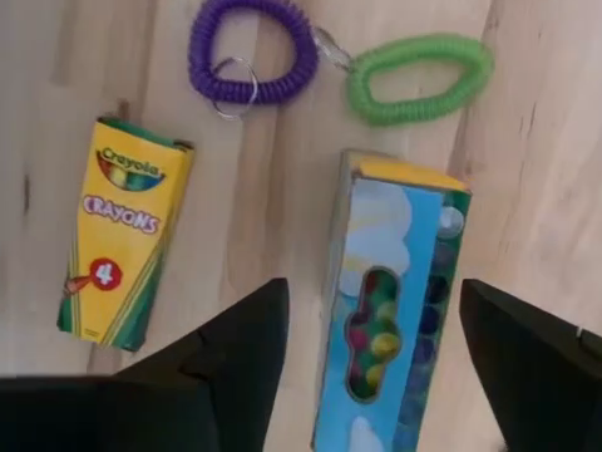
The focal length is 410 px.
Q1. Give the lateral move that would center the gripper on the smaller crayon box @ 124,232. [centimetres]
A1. left: 10.2

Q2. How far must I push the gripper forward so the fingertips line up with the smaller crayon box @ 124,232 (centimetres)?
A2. 6.3

